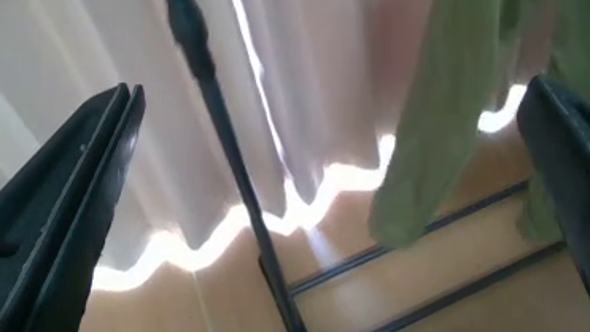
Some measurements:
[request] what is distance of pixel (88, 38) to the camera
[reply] Estimated at 71.6 centimeters.
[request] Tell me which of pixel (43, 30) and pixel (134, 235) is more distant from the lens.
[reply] That would be pixel (134, 235).
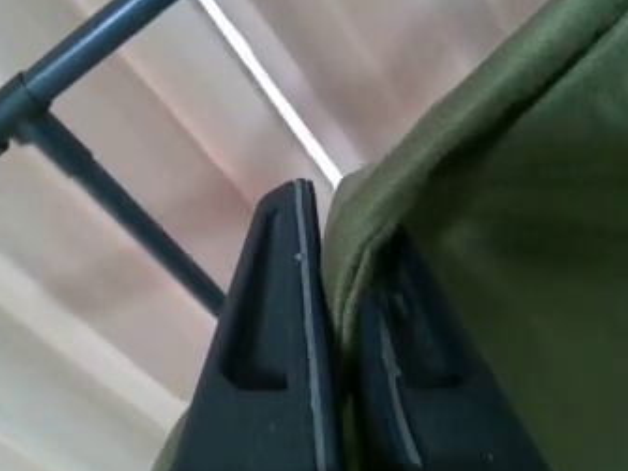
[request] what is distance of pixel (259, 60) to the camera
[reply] Estimated at 58.3 centimeters.
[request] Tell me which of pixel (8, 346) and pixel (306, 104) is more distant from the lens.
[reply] That would be pixel (8, 346).
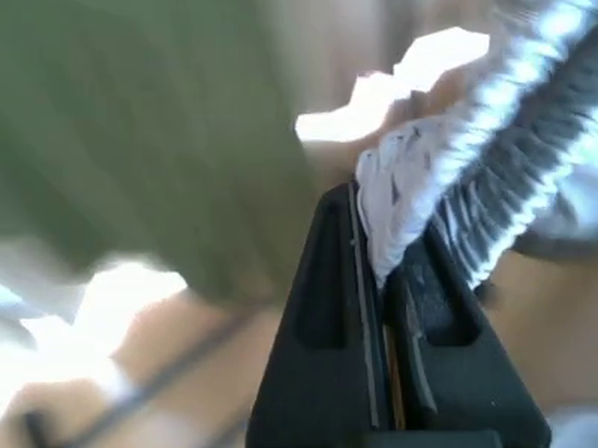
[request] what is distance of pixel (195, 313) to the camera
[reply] Estimated at 91.9 centimeters.
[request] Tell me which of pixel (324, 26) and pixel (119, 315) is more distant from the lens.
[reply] That would be pixel (119, 315).
